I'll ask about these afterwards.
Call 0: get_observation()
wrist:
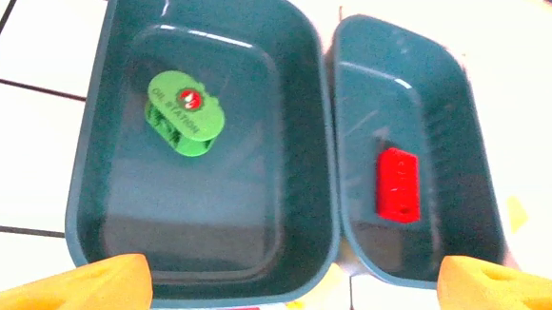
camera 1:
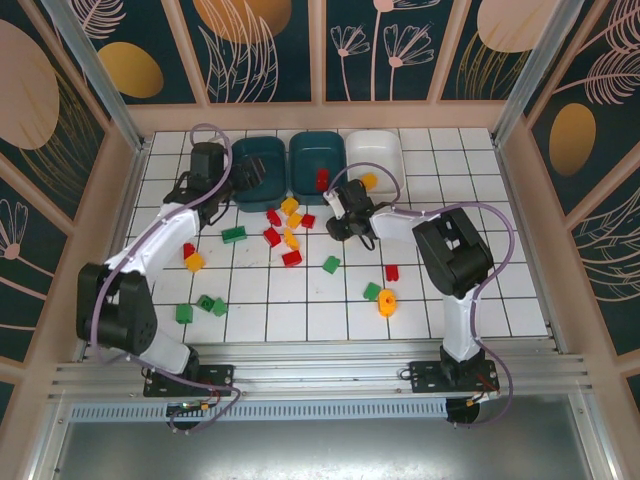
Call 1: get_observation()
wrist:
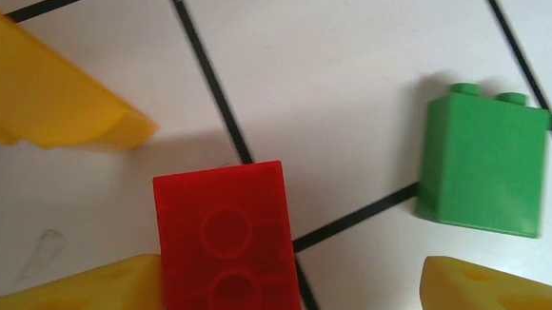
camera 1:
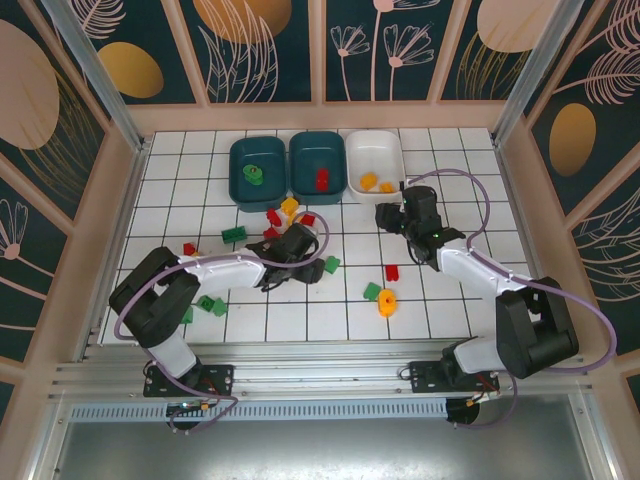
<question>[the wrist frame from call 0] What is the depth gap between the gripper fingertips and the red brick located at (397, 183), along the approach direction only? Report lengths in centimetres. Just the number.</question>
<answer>22.6</answer>
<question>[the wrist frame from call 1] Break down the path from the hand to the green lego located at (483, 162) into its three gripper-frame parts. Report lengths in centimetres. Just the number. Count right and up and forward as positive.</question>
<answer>(+5.5, +1.8, +2.6)</answer>
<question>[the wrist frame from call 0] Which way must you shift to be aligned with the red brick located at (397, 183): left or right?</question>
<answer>right</answer>
